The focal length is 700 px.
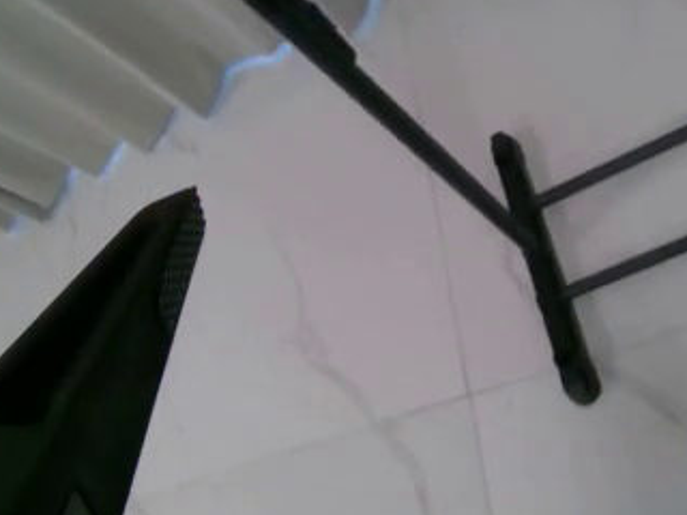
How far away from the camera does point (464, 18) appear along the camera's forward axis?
46.08 inches

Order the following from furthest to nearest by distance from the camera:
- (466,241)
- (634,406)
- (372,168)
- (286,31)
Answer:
(372,168) > (466,241) > (634,406) > (286,31)

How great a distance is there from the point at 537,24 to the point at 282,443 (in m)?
0.761

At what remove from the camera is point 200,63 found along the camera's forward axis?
56.66 inches

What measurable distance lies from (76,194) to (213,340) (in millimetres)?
662

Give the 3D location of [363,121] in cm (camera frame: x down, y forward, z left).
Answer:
(-23.9, 122.1, -3.8)

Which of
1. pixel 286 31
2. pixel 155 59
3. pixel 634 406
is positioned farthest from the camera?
pixel 155 59

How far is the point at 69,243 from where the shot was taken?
1637 mm

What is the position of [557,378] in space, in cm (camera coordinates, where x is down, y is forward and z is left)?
(15.1, 85.7, -26.7)

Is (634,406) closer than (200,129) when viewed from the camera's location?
Yes

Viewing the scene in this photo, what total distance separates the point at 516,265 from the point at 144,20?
85.9 cm

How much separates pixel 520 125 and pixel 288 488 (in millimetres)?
633

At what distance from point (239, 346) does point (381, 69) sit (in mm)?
542

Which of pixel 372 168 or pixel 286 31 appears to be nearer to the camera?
pixel 286 31

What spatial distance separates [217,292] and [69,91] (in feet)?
1.695

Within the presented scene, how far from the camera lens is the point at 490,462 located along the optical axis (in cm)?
86.9

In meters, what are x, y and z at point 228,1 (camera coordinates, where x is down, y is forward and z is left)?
(-0.482, 1.318, 0.213)

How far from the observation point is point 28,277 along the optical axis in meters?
1.676

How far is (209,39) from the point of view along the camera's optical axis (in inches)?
55.65

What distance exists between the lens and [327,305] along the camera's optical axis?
3.684 ft

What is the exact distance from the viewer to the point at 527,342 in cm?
89.9

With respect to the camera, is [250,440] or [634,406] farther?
[250,440]

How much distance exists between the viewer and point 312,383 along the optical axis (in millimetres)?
1084
